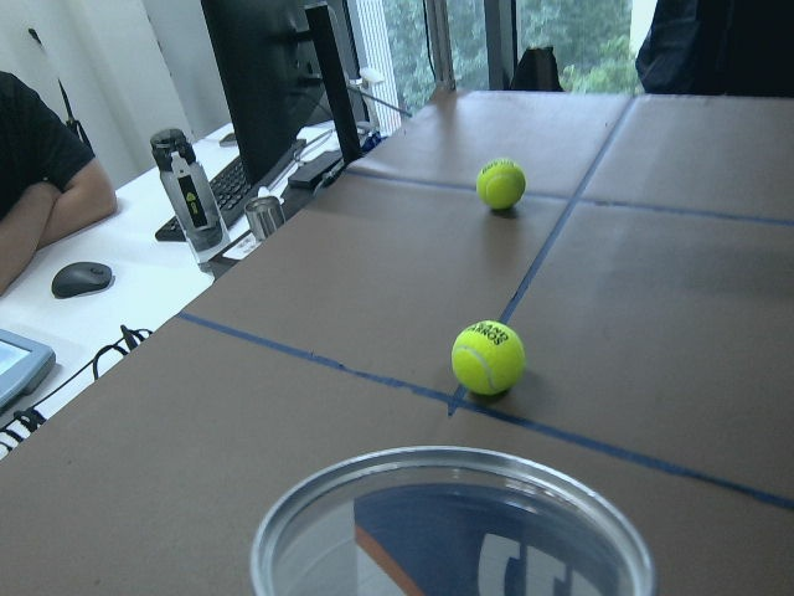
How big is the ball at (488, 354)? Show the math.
Physical span: about 6.9 cm
Edges: (488, 320), (488, 395)
Span in pixels = 395 - 320 = 75 px
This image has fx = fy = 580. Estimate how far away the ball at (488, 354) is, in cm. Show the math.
Depth = focal length * physical span / span in pixels = 580 * 6.9 / 75 = 53.4 cm
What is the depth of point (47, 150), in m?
1.18
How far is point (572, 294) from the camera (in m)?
0.65
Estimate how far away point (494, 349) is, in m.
0.52
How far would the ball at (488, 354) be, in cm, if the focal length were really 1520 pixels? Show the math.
Depth = focal length * physical span / span in pixels = 1520 * 6.9 / 75 = 139.8 cm
